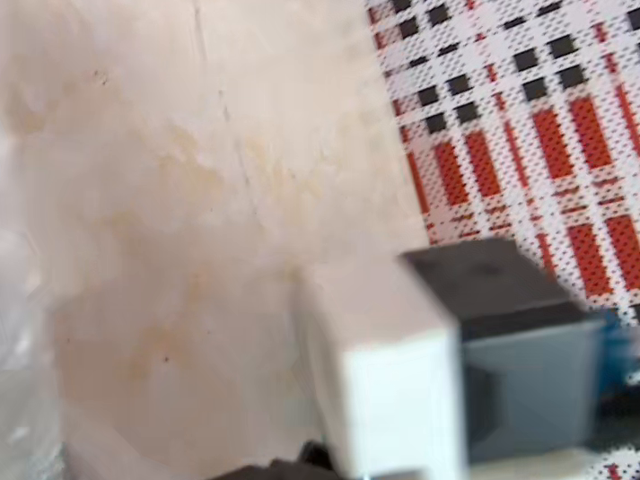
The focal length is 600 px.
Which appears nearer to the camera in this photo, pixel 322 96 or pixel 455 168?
pixel 322 96

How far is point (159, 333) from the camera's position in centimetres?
25.3

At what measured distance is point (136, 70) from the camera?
10.98 inches

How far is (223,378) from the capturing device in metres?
0.291

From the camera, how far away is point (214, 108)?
34.0 cm

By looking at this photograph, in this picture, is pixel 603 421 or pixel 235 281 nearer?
pixel 603 421

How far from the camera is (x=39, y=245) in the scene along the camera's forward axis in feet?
0.659

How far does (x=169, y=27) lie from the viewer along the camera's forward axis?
0.317 m

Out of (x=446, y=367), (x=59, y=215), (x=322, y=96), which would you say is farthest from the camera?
(x=322, y=96)

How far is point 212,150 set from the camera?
32.7 cm

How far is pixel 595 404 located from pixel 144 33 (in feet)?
0.821

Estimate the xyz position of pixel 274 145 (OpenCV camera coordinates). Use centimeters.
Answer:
(-3.3, -5.9, 40.1)

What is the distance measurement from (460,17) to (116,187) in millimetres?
584

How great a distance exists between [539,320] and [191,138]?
9.09 inches

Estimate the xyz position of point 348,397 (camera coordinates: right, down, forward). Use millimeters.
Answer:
(4, 25, 111)

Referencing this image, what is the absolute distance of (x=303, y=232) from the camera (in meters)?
0.413

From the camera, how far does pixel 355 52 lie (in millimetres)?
602

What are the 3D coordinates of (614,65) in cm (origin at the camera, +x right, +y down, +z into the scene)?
(28.2, -16.8, 68.2)

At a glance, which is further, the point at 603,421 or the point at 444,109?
the point at 444,109

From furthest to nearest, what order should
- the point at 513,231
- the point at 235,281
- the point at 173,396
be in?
the point at 513,231, the point at 235,281, the point at 173,396

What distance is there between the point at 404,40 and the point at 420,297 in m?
0.684

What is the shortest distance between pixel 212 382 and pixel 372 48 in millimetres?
467

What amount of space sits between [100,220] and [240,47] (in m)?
0.196
